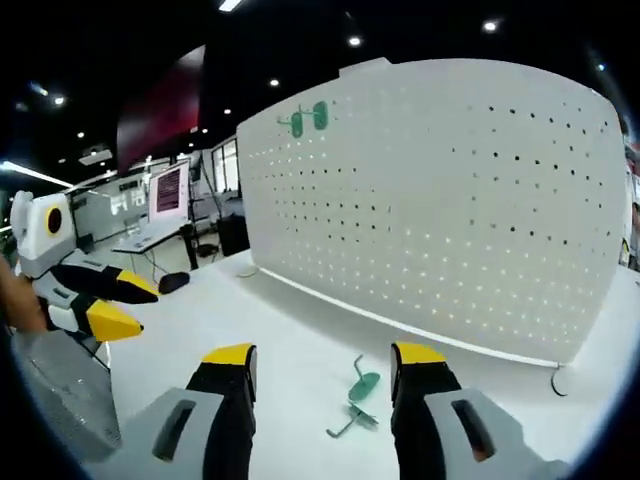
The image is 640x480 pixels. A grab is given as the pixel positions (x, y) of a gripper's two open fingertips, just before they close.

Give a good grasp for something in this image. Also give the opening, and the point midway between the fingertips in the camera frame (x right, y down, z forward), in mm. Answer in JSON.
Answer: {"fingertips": [[356, 388], [368, 371]], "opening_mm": 29, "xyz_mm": [45, 150, 204]}

